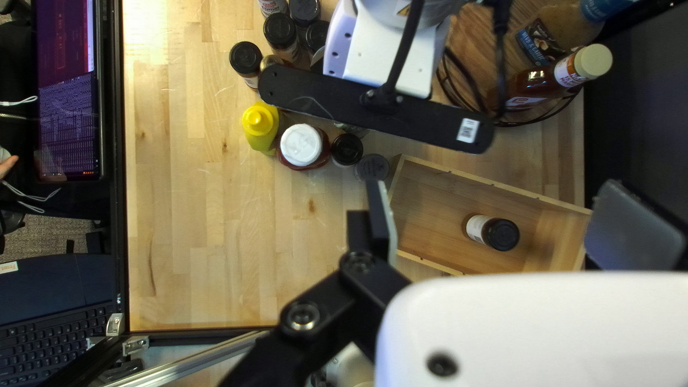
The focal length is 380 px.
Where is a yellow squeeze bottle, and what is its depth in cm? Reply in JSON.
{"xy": [261, 116], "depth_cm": 47.4}
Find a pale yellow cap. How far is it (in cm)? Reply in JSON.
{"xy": [593, 57], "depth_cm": 40.2}
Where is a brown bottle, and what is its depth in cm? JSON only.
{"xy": [541, 84], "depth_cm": 47.2}
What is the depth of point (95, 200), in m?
0.913
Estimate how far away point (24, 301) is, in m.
0.815
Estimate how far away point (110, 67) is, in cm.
61.4
